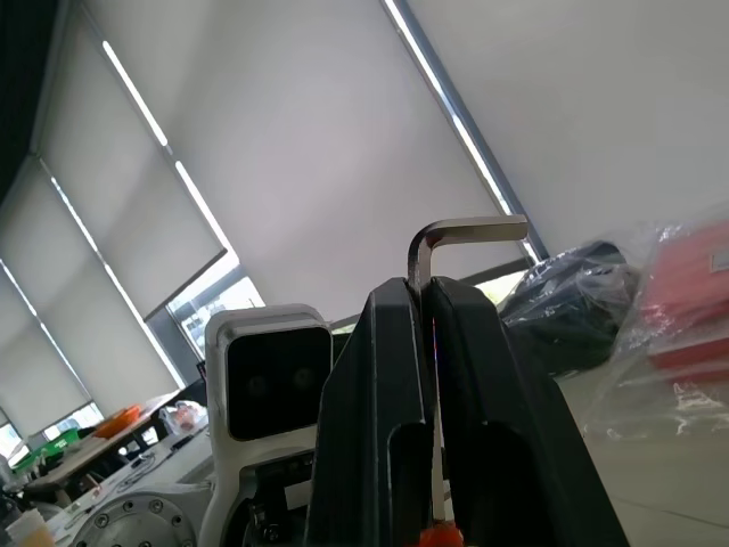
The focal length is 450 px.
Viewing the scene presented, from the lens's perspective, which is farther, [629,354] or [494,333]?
[629,354]

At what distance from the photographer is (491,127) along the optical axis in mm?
1052

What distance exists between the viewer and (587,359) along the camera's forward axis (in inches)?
20.21

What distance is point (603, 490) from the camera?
2.22 inches

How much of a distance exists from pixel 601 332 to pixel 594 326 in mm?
10

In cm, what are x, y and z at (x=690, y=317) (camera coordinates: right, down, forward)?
(29.5, 3.9, 39.6)

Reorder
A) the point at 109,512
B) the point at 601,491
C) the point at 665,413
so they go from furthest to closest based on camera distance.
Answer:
the point at 665,413 → the point at 109,512 → the point at 601,491

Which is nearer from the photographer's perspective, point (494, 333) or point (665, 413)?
point (494, 333)

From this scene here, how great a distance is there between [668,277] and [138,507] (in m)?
0.505

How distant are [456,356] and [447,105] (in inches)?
44.15

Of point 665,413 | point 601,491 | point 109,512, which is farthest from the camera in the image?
point 665,413

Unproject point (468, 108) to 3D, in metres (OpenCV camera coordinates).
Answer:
(0.260, -0.392, 1.069)

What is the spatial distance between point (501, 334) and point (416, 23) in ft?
3.816

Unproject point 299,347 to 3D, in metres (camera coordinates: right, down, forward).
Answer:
(-0.023, 0.028, 0.172)

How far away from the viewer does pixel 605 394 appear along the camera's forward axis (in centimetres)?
42.2

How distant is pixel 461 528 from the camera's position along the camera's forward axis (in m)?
0.068

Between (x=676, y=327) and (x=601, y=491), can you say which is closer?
(x=601, y=491)

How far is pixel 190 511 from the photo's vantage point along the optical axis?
20.0 centimetres

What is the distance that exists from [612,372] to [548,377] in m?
0.450

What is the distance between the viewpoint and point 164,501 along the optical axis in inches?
7.98

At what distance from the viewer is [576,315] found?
526mm

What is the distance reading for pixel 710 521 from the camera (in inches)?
10.47

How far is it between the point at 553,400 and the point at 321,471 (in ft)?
0.111
